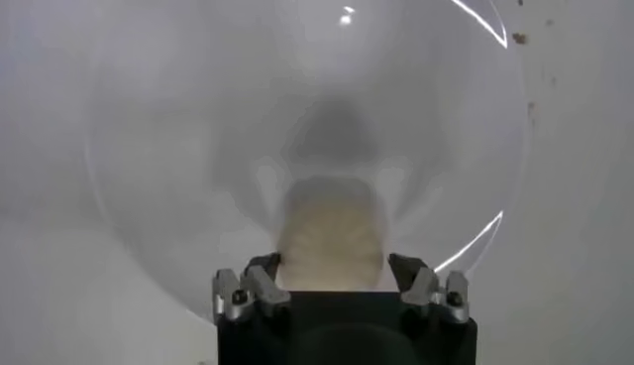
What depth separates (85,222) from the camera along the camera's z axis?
0.234 m

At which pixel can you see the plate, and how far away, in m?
[179,160], 0.238 m

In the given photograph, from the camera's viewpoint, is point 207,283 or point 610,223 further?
point 610,223

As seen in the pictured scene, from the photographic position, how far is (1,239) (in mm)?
229

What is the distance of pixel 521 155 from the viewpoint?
0.246 meters

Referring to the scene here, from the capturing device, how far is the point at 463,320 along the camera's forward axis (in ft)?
0.468

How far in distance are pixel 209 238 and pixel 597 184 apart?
334 mm

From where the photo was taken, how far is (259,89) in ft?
0.791

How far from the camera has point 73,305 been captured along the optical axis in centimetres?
23.7

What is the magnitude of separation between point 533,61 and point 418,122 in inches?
4.49

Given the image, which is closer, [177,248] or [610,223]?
[177,248]

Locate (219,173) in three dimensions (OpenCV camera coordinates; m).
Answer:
(-0.076, -0.008, 0.243)

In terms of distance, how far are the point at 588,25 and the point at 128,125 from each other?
37.8 centimetres

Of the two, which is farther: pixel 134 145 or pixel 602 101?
pixel 602 101

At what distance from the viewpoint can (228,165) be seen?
243 millimetres

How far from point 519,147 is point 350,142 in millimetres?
129

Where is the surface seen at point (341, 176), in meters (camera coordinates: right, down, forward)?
(0.016, -0.006, 0.252)

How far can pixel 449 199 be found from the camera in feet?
0.855
